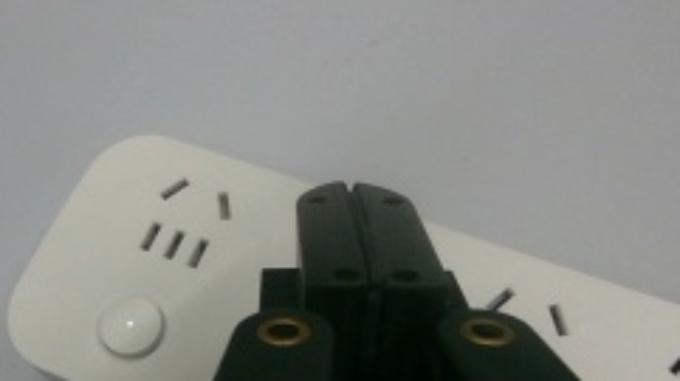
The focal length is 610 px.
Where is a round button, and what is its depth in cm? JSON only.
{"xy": [131, 320], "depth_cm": 14.1}
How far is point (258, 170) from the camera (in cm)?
16.0
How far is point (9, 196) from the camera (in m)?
0.193
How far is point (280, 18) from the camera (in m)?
0.225
